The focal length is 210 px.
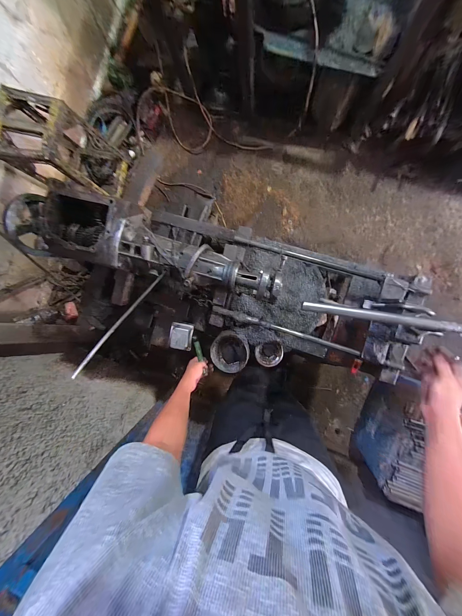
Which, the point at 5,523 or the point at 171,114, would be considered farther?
the point at 171,114

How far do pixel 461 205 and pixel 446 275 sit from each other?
14.80 inches

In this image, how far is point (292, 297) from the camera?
41.74 inches

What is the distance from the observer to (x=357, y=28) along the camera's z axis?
35.32 inches

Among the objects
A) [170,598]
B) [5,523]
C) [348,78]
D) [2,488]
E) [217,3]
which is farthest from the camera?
[217,3]

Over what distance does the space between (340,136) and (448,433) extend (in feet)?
4.563

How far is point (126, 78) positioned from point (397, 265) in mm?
1928

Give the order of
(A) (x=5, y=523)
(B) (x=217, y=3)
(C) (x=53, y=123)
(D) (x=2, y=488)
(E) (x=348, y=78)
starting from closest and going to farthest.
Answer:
(A) (x=5, y=523) → (D) (x=2, y=488) → (C) (x=53, y=123) → (E) (x=348, y=78) → (B) (x=217, y=3)

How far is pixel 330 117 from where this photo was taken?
110.7cm

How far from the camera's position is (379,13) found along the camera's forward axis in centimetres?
91.9

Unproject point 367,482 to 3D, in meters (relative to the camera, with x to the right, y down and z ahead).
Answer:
(0.694, 0.888, 1.089)

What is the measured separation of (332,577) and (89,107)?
198.0 centimetres

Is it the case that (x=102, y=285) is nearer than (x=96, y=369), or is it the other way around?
(x=102, y=285)

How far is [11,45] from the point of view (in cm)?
88.9

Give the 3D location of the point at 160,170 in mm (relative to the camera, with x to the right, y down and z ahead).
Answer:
(-432, -842, 1313)

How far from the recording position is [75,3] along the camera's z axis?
1.044m

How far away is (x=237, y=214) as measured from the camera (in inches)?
50.26

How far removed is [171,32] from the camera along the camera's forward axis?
105.2cm

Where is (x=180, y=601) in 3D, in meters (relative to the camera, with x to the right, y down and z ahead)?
(-0.041, 0.241, 0.176)

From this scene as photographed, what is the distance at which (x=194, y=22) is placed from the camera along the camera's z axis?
1.093 m

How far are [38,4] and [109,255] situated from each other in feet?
4.438

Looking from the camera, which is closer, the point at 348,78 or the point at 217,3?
the point at 348,78

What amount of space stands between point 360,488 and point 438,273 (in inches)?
46.94
